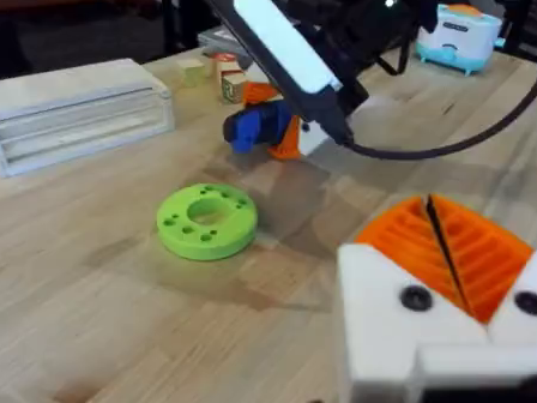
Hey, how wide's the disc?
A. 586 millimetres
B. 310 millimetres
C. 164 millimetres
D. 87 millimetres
D.

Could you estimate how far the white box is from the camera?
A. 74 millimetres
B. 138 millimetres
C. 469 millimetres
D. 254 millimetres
C.

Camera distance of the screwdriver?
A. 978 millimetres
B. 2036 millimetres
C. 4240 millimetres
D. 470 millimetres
D.

